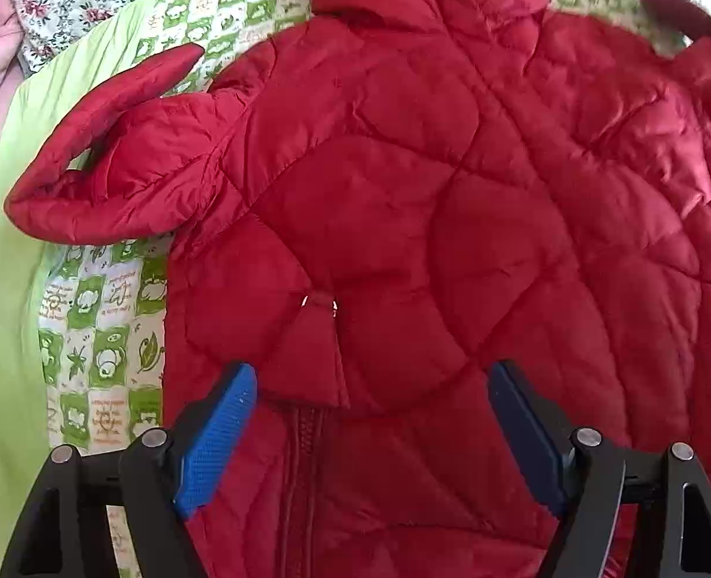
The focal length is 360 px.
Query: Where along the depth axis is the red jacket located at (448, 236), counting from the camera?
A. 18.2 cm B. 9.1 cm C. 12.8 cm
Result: A.
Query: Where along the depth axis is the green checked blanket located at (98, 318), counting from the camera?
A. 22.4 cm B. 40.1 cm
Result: A.
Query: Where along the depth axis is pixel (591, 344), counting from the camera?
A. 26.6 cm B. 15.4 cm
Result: B.
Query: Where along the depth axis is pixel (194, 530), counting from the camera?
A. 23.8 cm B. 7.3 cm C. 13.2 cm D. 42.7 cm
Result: C.
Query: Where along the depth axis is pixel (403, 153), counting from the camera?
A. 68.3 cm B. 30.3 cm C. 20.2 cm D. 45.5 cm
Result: C.
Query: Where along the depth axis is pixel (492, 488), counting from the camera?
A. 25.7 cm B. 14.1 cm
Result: B.
